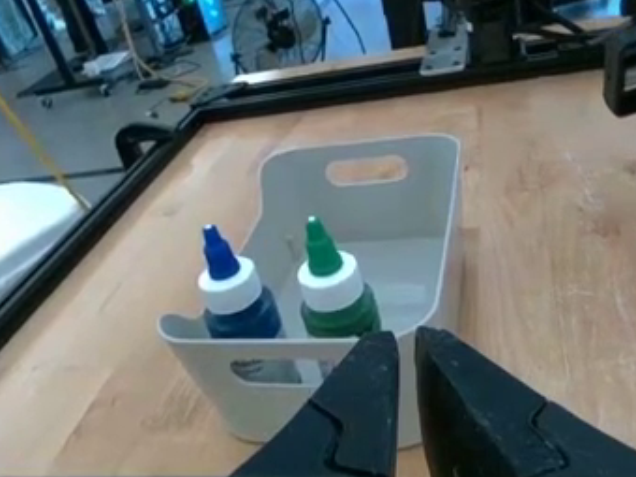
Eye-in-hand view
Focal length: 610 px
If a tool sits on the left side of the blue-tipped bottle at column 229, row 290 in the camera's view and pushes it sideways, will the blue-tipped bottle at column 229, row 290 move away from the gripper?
No.
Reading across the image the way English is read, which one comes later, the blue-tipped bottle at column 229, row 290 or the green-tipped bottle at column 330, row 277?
The green-tipped bottle.
